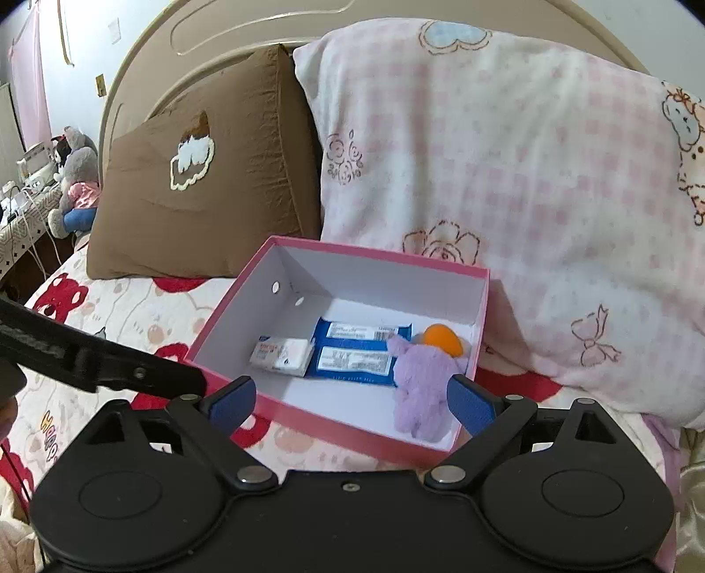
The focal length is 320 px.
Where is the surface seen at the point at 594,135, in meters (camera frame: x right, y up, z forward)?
(0.231, 0.161, 0.215)

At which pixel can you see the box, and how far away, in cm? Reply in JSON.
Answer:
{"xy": [335, 423], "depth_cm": 25.6}

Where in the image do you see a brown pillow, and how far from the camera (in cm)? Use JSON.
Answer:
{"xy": [212, 176], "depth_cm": 44.3}

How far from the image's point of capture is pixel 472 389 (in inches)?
4.22

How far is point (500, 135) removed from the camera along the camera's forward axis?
0.886ft

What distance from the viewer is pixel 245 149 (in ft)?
1.35

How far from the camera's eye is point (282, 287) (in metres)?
0.47

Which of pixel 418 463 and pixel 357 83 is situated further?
pixel 357 83

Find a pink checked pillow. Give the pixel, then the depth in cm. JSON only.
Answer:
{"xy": [507, 176], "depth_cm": 28.8}

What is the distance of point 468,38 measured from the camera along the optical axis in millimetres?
235

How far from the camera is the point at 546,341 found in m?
0.32

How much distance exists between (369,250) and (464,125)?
17.9 centimetres

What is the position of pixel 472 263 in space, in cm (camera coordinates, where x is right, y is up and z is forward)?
(13.8, 4.8, 35.4)

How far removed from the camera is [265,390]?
399 mm

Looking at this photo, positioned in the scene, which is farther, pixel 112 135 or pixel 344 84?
pixel 112 135

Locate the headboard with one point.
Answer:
[184,44]

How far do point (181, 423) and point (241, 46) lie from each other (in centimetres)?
57.2

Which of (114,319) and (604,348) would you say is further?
(114,319)

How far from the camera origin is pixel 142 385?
0.13 m

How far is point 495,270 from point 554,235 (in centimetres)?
8.0

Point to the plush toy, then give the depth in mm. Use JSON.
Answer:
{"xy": [422, 388], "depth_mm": 332}

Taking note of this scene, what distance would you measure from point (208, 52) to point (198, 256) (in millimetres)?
382
